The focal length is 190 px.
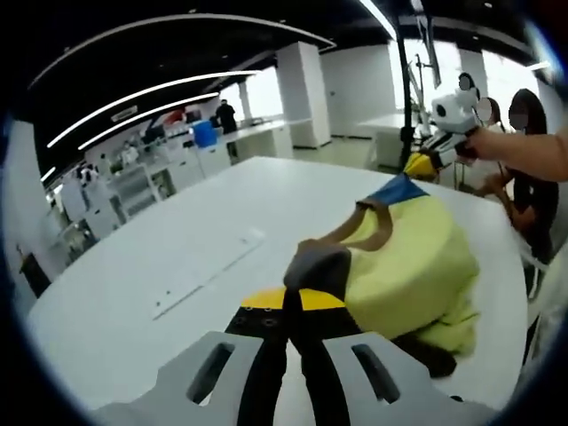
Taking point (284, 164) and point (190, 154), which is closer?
point (284, 164)

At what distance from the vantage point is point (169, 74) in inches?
120.49

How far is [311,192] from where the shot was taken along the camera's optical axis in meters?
0.538

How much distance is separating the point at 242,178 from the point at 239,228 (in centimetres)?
35.5

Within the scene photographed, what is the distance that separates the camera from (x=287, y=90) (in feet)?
12.189

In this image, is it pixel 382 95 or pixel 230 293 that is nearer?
pixel 230 293

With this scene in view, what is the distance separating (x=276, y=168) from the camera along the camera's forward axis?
2.568 ft

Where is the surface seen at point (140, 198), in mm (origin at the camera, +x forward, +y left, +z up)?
(1500, 1576, 114)

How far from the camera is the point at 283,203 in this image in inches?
19.93

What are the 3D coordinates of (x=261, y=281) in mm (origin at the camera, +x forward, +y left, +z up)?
(291, 50, -119)

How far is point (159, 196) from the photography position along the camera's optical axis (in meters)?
1.658

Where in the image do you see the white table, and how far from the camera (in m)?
(177, 248), 0.393 m

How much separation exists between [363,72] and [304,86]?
1.570 metres

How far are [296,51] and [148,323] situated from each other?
4584mm

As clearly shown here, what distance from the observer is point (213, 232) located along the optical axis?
1.426 feet

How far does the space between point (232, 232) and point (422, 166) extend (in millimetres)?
408

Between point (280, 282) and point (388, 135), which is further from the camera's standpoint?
point (388, 135)

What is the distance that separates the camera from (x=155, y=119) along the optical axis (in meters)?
4.502
